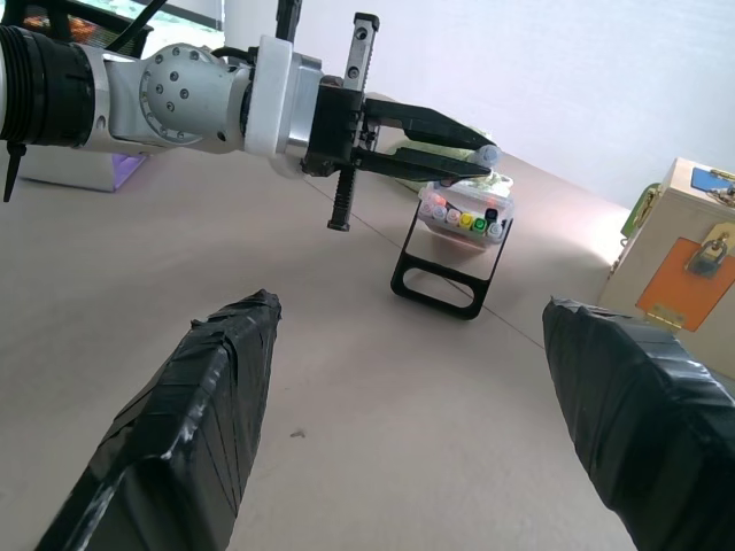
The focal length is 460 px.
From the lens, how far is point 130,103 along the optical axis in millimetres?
256

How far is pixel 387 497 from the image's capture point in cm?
24.6

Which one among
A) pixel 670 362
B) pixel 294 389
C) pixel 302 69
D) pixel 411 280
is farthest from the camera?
pixel 411 280

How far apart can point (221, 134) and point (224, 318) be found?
21.4cm

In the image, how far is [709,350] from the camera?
37.8 centimetres

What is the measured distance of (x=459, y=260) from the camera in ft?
1.366

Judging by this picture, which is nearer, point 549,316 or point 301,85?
point 549,316

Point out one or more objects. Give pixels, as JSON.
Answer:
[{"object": "pen holder", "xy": [458, 246]}]

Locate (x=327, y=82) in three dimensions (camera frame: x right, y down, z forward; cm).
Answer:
(-1.9, -11.2, 25.9)

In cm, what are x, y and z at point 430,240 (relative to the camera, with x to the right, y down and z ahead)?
(6.5, -3.4, 43.0)

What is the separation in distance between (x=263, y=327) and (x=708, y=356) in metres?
0.434

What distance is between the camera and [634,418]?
6.6 cm

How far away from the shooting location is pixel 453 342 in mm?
362

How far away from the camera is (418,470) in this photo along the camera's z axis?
0.264m

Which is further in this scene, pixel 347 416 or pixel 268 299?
pixel 347 416

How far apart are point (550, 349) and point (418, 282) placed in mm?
316

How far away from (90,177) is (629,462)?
0.495 m

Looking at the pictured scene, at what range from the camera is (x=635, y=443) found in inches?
2.60
